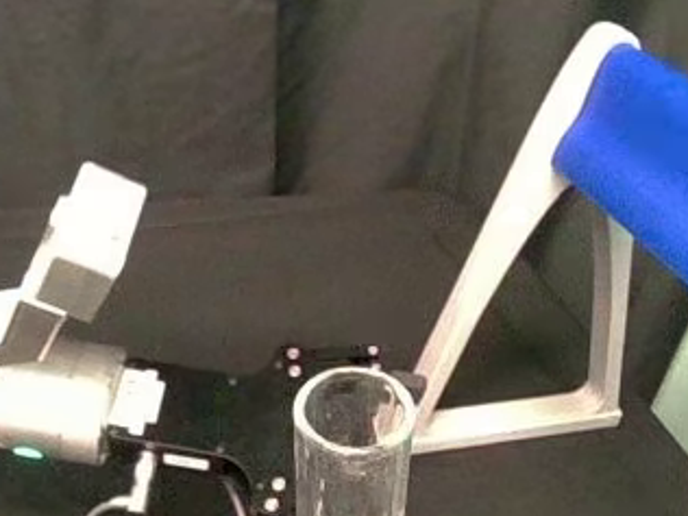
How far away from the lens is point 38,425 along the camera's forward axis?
37.4 centimetres

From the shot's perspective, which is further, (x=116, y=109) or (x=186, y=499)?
(x=116, y=109)

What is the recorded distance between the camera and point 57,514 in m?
0.481

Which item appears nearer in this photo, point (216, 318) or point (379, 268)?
point (216, 318)

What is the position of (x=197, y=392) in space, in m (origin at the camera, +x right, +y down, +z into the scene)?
(-0.070, 0.064, 0.401)

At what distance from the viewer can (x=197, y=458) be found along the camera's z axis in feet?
1.275

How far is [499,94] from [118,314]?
0.423 metres

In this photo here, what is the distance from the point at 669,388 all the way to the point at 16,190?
0.784 m

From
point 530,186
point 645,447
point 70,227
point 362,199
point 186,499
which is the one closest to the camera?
point 70,227

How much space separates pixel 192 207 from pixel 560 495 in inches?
17.05

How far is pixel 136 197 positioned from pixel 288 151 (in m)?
0.553

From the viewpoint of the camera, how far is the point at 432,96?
834mm

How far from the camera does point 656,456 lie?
1.927ft

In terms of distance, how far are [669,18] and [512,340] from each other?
0.354m

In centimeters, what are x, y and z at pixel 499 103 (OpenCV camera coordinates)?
(14.9, -14.9, 84.7)

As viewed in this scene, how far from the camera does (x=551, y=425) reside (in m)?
0.589

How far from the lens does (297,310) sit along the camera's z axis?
690mm

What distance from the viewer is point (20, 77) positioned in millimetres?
728

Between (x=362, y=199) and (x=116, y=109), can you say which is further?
(x=362, y=199)

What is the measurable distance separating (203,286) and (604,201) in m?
0.371

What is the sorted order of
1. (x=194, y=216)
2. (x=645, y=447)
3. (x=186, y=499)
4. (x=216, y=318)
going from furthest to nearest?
(x=194, y=216), (x=216, y=318), (x=645, y=447), (x=186, y=499)

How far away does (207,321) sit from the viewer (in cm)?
66.8

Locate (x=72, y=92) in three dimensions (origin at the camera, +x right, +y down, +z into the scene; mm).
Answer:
(-241, -147, 746)
